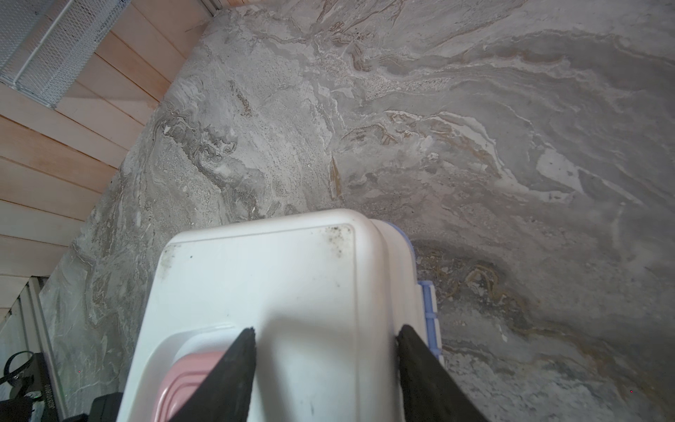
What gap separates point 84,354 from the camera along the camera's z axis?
1.155ft

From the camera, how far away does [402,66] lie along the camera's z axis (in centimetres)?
27.5

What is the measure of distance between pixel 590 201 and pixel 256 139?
34.9 centimetres

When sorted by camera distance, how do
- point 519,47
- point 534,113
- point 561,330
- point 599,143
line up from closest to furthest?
point 561,330, point 599,143, point 534,113, point 519,47

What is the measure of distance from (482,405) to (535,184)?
15.3 centimetres

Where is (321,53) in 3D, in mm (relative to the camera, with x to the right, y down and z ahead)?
(2, -212, 348)

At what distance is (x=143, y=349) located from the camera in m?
0.123

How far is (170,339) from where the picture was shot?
4.69 inches

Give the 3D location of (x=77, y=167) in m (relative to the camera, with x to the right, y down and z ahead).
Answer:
(-0.550, -0.084, 0.533)

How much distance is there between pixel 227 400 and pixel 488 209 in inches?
8.26

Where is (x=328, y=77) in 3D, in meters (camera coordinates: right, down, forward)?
(0.011, -0.166, 0.324)

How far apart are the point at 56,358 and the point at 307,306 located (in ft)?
1.790

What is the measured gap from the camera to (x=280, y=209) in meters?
0.283

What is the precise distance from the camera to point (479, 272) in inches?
7.05

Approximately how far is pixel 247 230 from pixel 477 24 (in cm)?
31.1

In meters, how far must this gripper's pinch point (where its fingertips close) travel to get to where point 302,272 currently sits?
0.026

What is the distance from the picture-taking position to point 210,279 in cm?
12.0

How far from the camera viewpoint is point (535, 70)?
210 mm

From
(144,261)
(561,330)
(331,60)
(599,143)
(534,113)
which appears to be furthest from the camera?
(144,261)

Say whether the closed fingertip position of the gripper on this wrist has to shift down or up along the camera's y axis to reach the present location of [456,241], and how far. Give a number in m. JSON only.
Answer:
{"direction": "up", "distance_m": 0.024}

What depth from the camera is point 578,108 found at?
0.187m

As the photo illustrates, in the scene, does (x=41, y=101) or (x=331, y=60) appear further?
(x=41, y=101)

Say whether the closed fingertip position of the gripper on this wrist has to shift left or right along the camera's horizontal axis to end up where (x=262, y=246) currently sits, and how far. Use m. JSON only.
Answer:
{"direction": "left", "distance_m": 0.027}

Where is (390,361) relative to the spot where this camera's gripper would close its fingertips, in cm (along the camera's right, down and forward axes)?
(2.6, 0.2, -0.9)

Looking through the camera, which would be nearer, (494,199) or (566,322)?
(566,322)

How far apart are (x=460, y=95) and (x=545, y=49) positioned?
0.073 meters

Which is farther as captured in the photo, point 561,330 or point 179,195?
point 179,195
